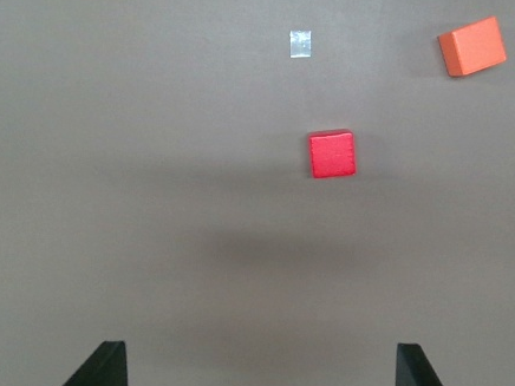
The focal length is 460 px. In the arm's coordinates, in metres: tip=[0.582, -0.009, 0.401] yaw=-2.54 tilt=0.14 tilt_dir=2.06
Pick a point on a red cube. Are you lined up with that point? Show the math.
Red cube: pixel (332, 154)
Where the gripper would land: (288, 159)
Gap right in the image ≈ 0.051 m
Gap up in the image ≈ 0.010 m
Image right, in the arm's axes = (cos(yaw), sin(yaw)) = (cos(-2.54), sin(-2.54)) = (-0.824, -0.566)
Image up, in the arm's axes = (-sin(yaw), cos(yaw)) = (0.566, -0.824)
Move = gap right × image right + gap up × image up = 0.051 × (-0.824, -0.566) + 0.010 × (0.566, -0.824) = (-0.036, -0.037) m
Target = tip + move = (0.582, -0.009) + (-0.036, -0.037) = (0.546, -0.046) m
Length of the move = √((-0.036)² + (-0.037)²) = 0.052 m
Lined up (within 0.02 m)? 0.052 ≥ 0.02, so no
